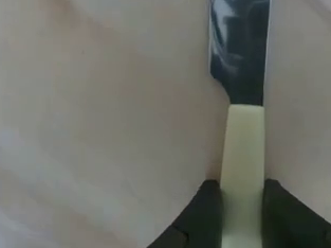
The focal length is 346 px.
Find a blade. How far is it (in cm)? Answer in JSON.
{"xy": [239, 16], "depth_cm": 8.3}
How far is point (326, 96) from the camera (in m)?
0.091
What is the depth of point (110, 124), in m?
0.093
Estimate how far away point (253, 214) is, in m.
0.100
